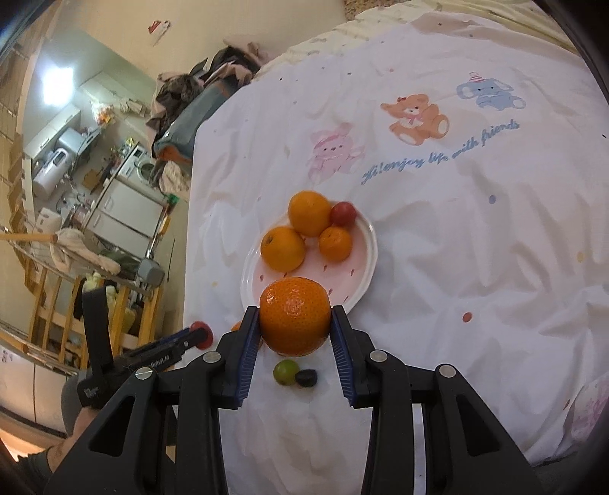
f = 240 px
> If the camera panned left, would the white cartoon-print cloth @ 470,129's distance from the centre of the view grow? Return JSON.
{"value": "yes"}
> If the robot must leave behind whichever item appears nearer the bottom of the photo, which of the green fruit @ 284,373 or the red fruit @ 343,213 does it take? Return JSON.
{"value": "the red fruit"}
